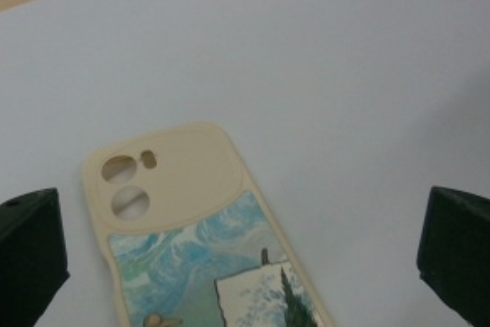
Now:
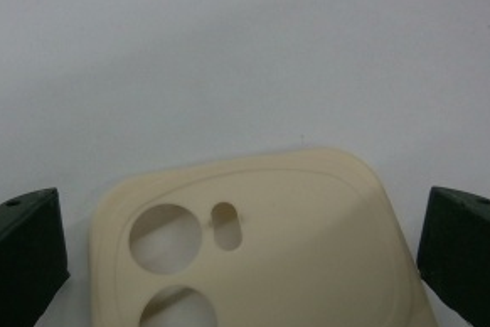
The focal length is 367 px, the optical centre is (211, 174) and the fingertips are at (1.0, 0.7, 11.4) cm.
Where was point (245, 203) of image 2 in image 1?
[157, 149]
